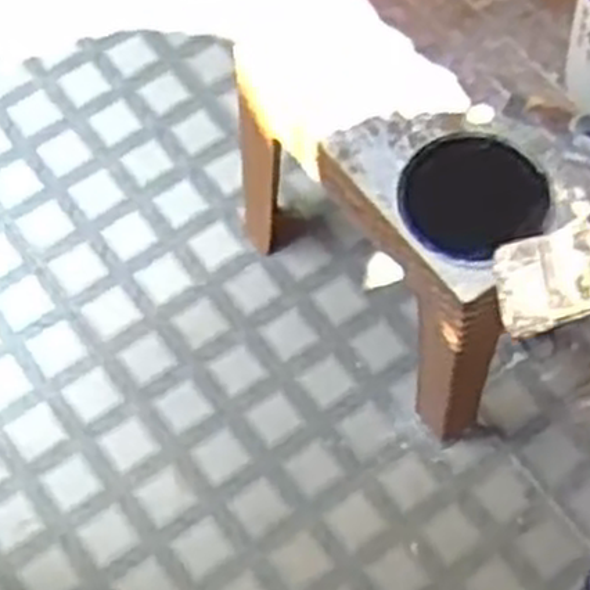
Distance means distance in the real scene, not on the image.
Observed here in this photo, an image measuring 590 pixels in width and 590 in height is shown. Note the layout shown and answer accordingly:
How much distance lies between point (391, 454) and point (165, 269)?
1.602 feet

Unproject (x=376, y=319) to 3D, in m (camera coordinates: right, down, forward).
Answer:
(0.132, 0.040, 1.762)

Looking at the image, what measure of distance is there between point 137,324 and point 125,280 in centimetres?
8.7

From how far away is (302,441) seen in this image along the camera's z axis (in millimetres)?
1666

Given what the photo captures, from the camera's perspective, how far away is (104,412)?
1.703 meters

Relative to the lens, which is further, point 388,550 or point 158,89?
point 158,89

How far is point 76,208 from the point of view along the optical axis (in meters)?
1.898

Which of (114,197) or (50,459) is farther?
(114,197)

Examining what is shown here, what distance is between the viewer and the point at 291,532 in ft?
5.268

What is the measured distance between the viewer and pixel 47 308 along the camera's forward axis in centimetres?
179.4

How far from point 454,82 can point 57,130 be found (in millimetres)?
852

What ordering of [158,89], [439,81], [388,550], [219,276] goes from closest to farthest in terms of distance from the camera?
1. [439,81]
2. [388,550]
3. [219,276]
4. [158,89]

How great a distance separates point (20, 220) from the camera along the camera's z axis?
1887mm

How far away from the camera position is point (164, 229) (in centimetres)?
187.0

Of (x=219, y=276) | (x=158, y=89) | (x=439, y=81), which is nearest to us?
(x=439, y=81)

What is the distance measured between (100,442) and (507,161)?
0.771 meters

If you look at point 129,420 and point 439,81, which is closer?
point 439,81

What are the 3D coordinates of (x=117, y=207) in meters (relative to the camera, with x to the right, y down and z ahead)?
(-0.305, -0.149, 1.894)

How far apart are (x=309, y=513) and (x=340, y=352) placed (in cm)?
26.6

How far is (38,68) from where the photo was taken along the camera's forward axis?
81.16 inches

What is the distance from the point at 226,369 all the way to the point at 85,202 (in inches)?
16.20

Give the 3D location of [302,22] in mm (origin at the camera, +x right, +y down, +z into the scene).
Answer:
(14, -460, 1886)

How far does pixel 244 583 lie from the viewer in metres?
1.570
